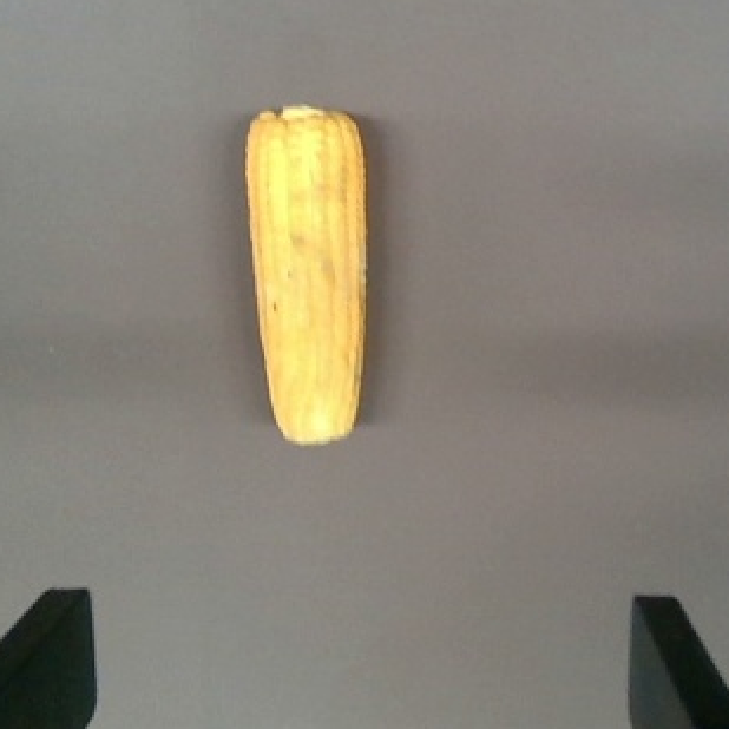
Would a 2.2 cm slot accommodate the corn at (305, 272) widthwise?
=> no
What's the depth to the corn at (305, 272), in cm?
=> Estimated at 39.4 cm.
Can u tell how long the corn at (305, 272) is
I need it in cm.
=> I'd put the corn at (305, 272) at 15.5 cm.
